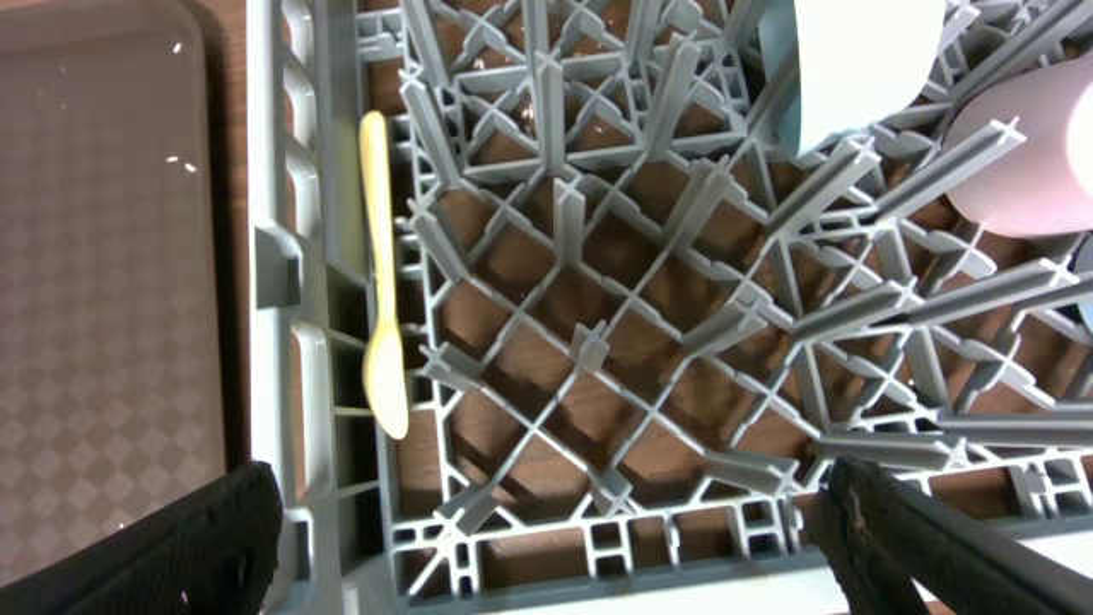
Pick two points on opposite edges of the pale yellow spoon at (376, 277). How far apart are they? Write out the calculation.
Real span ≈ 15.5 cm
Edge pixels: (364, 115), (389, 435)
Span in pixels = √((389 − 364)² + (435 − 115)²) = 321 px
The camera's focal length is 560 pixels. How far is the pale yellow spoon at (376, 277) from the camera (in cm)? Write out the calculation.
Distance from the camera = focal length × real span ÷ span in pixels = 560 × 15.5 ÷ 321 = 27.0 cm
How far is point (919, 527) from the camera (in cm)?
6.8
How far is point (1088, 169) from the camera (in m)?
0.188
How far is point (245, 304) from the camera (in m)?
0.285
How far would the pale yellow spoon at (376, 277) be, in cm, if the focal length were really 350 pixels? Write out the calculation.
Distance from the camera = focal length × real span ÷ span in pixels = 350 × 15.5 ÷ 321 = 16.9 cm
